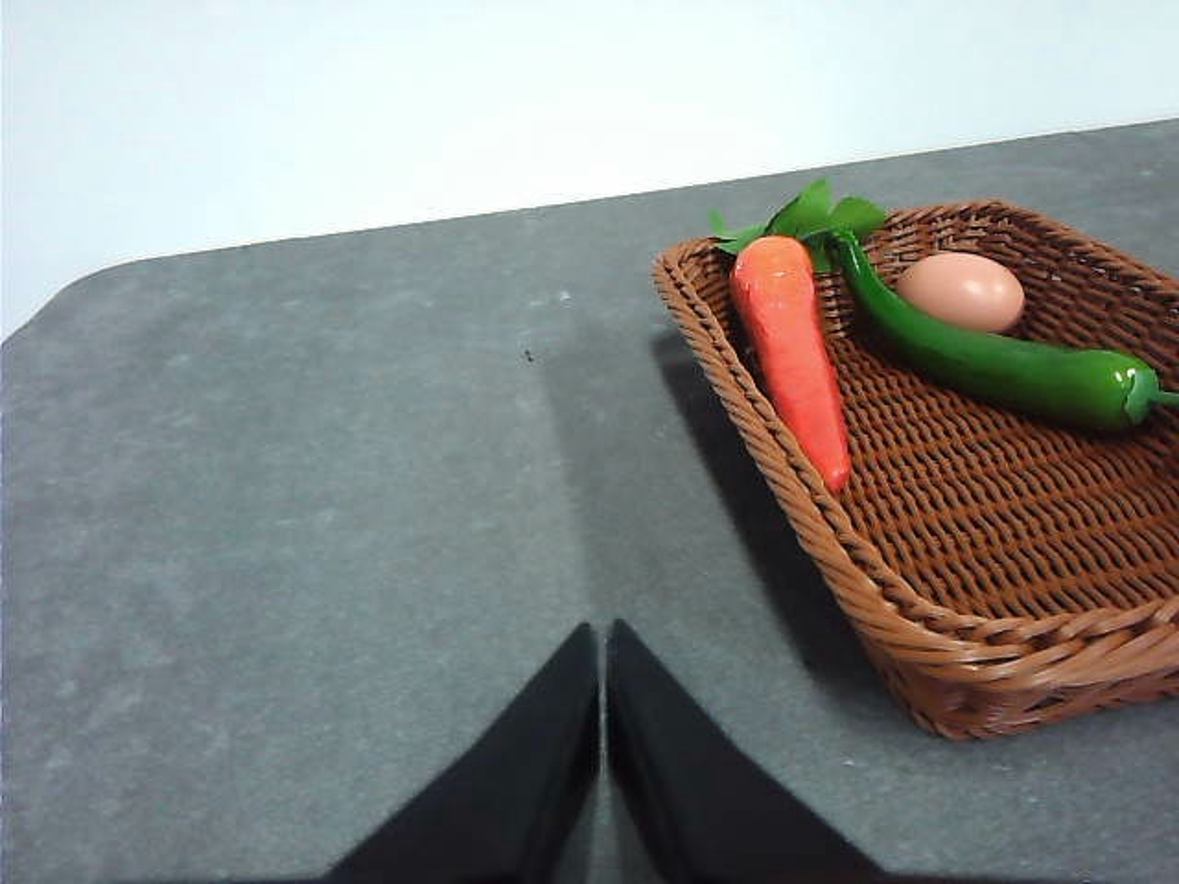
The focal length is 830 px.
How long is the egg at 962,291 in actual size?
(A) 11.1 centimetres
(B) 1.5 centimetres
(C) 5.6 centimetres
(D) 2.9 centimetres

C

what's the real distance the carrot at 798,360 to the egg at 962,291
(A) 10.5 centimetres
(B) 5.6 centimetres

A

If I'm looking through this camera, how far away is the green pepper at 995,363?
(A) 35.3 centimetres
(B) 18.3 centimetres
(C) 9.5 centimetres
(D) 4.9 centimetres

A

